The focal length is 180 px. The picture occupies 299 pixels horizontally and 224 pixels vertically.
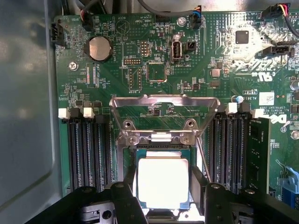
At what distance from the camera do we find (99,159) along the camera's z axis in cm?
16.7

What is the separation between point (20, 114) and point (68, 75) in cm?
5.6

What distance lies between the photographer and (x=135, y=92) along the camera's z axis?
164mm

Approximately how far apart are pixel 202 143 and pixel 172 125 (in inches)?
1.25

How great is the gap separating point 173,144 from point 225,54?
0.297 feet

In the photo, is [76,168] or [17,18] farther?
[76,168]

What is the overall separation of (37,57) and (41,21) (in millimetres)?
31

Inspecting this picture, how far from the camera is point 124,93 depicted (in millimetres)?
164

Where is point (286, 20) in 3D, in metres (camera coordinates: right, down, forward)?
(0.107, -0.073, 0.142)

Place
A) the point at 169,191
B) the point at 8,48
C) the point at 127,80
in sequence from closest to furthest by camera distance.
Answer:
the point at 8,48, the point at 169,191, the point at 127,80

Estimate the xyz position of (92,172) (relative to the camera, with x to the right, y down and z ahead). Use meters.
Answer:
(-0.052, 0.053, 0.167)

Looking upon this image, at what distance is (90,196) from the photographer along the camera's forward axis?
0.096 meters

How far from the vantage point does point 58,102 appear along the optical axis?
16.6cm

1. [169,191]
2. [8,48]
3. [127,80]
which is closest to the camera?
[8,48]

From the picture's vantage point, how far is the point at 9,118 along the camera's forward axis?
0.114m

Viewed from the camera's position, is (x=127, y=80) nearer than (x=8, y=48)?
No

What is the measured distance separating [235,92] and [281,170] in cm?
8.4

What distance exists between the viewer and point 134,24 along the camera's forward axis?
159 millimetres

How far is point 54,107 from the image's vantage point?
0.536ft

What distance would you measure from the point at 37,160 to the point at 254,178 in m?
0.174

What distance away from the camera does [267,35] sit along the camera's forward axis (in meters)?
0.157

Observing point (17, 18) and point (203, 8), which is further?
point (203, 8)

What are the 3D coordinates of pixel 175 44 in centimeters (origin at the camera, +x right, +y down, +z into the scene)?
(2.1, -5.7, 14.9)
